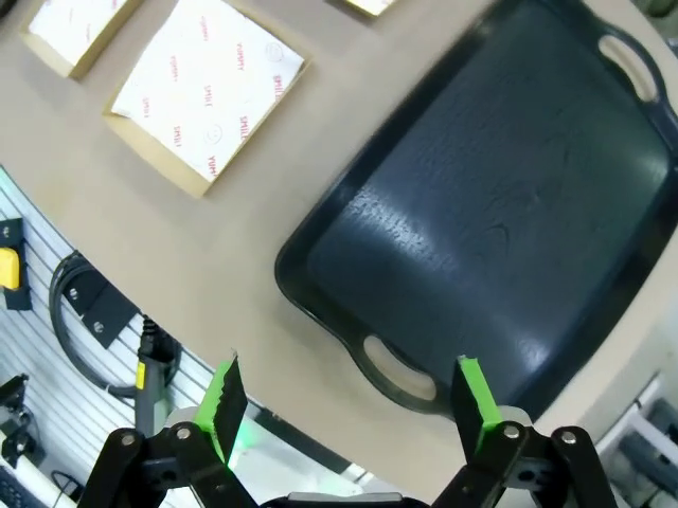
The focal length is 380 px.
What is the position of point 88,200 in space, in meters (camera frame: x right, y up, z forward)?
(-0.242, 0.059, 0.306)

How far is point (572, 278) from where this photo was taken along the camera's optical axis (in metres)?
0.32

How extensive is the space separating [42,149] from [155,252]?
17.7 centimetres

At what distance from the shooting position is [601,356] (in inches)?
13.28

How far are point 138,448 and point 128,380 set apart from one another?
505mm

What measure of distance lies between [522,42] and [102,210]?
1.364 feet

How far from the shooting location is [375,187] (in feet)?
0.99

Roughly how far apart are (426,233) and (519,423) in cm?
23.0

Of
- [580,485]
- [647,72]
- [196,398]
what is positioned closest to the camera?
[580,485]

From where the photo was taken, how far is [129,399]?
0.50 m

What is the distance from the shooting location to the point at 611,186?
303 millimetres

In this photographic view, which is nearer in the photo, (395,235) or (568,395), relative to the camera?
(395,235)

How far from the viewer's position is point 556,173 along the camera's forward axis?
0.30 meters

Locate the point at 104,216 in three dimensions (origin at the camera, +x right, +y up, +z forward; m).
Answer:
(-0.223, 0.043, 0.309)

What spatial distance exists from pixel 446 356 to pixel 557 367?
117mm

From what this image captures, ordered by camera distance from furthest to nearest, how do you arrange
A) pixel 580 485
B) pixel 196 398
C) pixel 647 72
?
pixel 196 398
pixel 647 72
pixel 580 485

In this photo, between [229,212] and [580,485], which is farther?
[229,212]

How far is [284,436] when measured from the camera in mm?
487

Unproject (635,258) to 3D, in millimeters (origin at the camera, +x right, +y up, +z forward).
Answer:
(292, 4, 309)

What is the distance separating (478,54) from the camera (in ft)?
0.93

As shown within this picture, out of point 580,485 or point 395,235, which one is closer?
point 580,485

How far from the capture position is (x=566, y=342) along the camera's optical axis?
32.8 cm

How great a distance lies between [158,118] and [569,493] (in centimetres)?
36.2
